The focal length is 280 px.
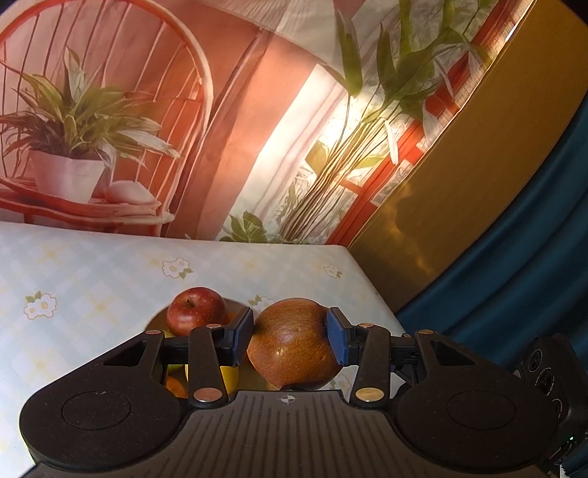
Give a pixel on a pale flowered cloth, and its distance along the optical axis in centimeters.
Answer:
[92, 276], 27.7 centimeters

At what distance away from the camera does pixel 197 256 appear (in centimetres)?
39.7

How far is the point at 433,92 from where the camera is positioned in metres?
0.457

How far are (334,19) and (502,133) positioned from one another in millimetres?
539

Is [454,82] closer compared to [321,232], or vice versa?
[454,82]

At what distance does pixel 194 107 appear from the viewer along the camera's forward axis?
340 mm

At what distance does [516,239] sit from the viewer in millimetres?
561

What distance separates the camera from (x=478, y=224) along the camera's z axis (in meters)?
0.657

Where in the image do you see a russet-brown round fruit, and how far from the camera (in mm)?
(294, 346), 136 mm

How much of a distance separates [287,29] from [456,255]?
75.0 cm

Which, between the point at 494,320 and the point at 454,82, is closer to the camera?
the point at 454,82

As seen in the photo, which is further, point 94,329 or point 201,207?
point 201,207

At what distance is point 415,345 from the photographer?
87mm

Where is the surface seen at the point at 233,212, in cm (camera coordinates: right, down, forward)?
(-10.8, -7.2, 54.7)

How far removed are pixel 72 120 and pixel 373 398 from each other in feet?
1.435

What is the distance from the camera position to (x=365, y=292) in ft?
1.792

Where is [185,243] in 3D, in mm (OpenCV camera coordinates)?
(-161, -7, 414)

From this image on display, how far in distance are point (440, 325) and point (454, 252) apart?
227mm

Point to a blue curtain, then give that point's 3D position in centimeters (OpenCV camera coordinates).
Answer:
[515,276], at (60.3, 7.6, 53.7)

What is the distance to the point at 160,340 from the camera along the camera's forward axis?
86mm

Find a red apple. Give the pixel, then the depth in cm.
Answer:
(197, 307), 26.4 cm
